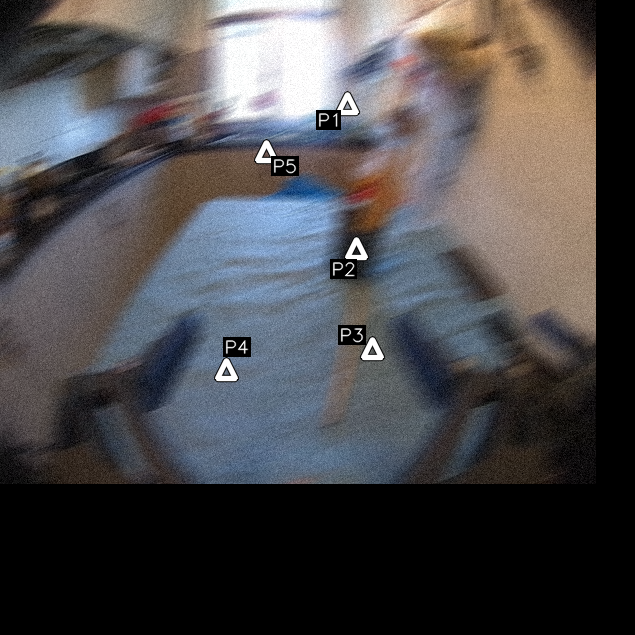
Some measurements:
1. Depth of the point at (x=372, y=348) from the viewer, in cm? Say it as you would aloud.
Twenty-six centimetres.
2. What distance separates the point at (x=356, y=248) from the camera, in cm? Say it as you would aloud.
Thirty-four centimetres.
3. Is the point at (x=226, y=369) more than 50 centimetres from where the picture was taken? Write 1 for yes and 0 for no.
0
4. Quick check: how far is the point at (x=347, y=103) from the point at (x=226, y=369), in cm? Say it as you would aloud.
One hundred ninety-seven centimetres.
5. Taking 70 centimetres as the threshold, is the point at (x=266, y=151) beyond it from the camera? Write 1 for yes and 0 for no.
1
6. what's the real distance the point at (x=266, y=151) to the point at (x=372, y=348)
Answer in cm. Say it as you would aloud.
One hundred forty-two centimetres.
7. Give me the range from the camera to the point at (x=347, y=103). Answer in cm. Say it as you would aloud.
One hundred fifty-nine centimetres.
